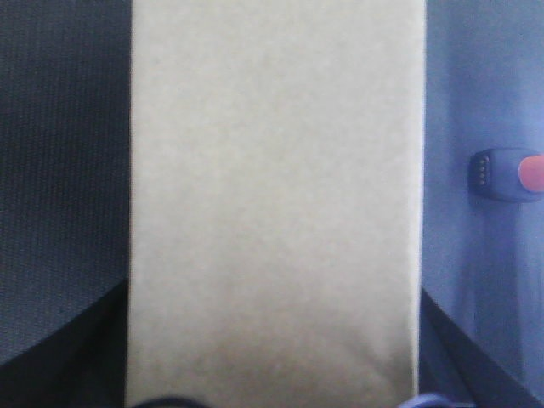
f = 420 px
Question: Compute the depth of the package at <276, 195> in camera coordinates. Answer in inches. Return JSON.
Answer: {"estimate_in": 3.1}

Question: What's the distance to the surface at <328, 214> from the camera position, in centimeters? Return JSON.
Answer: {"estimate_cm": 7.9}

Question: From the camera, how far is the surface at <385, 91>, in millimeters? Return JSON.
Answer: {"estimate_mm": 78}

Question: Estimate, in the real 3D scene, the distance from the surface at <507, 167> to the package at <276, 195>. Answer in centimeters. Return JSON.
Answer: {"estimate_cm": 26.0}

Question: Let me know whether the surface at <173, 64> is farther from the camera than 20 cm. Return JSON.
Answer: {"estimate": false}

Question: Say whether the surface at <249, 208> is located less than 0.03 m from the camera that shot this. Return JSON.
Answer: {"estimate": false}

